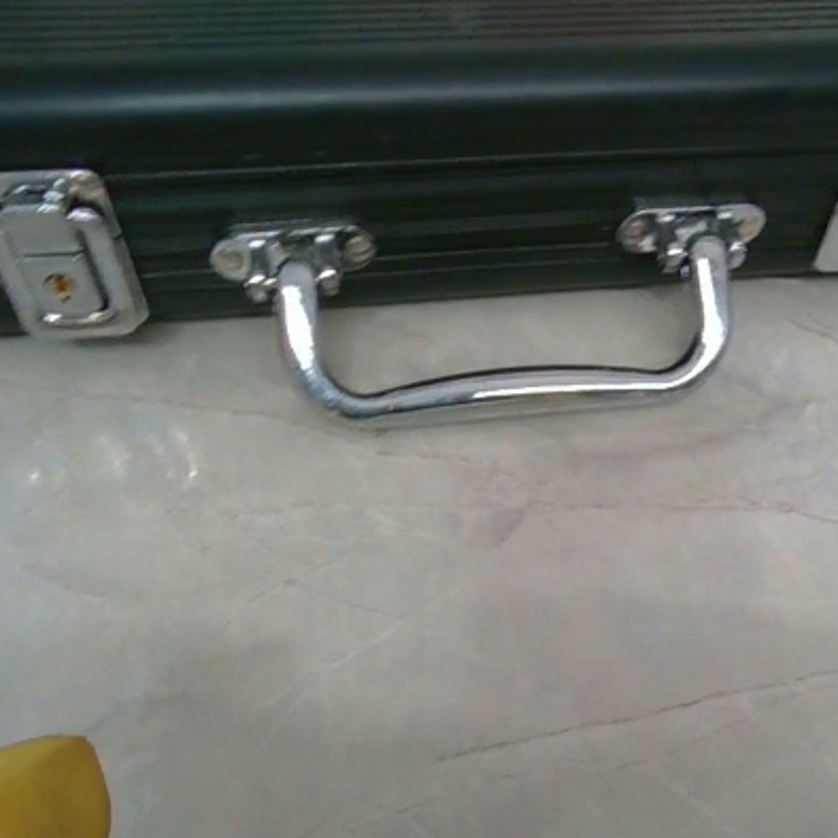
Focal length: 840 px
**to reach the case at column 488, row 84 the gripper should move how much each direction in its frame
a: left by 1 cm, then up by 7 cm, then forward by 12 cm
b: left by 1 cm, then down by 7 cm, then forward by 12 cm**
a: left by 1 cm, then up by 7 cm, then forward by 12 cm

